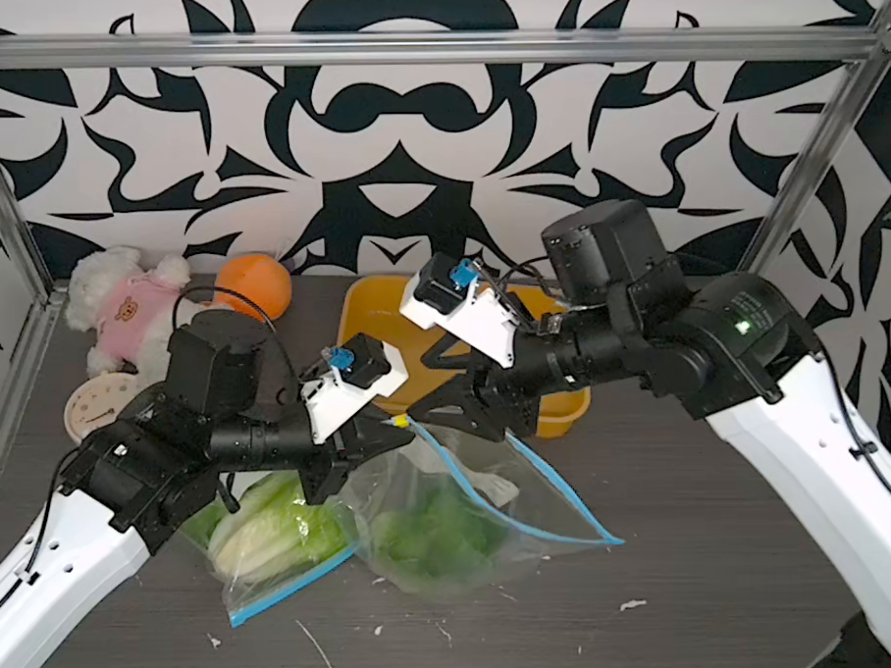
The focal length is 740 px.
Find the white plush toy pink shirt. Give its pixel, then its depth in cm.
(114, 294), 108.8 cm
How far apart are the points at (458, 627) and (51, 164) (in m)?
0.856
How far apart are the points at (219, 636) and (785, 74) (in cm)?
103.5
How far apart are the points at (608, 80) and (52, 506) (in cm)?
89.9
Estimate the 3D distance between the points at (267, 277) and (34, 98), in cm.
40.1
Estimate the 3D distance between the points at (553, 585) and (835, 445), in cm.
55.0
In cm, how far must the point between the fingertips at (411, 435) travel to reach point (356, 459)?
9.5
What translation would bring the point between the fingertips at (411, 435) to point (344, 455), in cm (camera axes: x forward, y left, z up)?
-8.5, 5.7, -0.7
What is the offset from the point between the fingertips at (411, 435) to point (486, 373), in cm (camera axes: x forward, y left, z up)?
-10.5, -4.8, 5.7
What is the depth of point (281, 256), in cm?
118.3
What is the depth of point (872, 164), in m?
0.991
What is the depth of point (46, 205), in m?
1.144
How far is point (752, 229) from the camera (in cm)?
121.1
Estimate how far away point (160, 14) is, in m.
0.930
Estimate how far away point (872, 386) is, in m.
0.983
